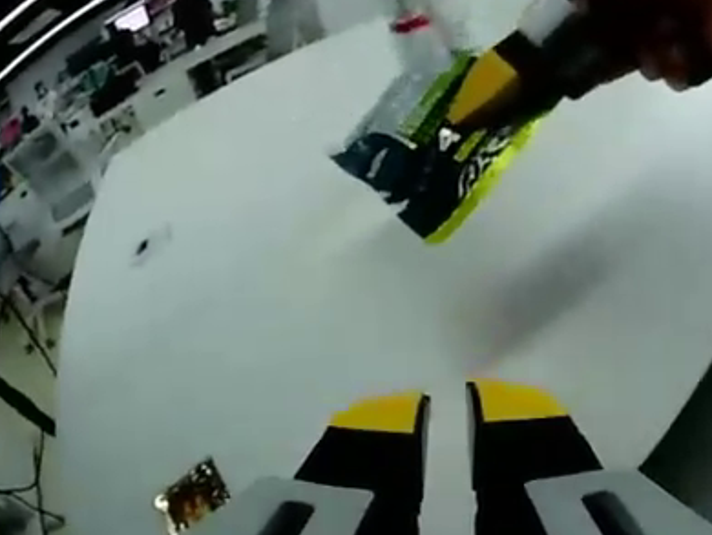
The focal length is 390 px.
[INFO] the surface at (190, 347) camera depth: 30.6cm.
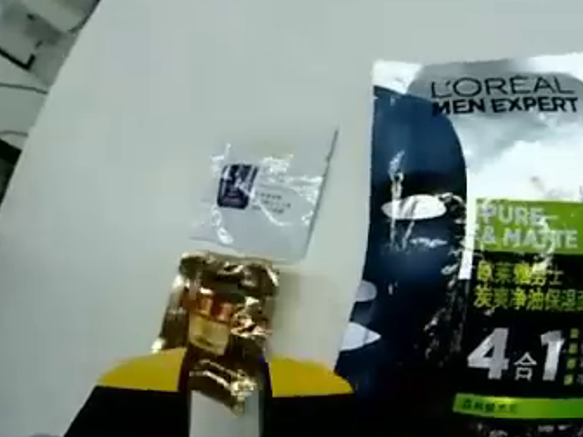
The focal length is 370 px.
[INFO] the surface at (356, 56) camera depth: 17.3cm.
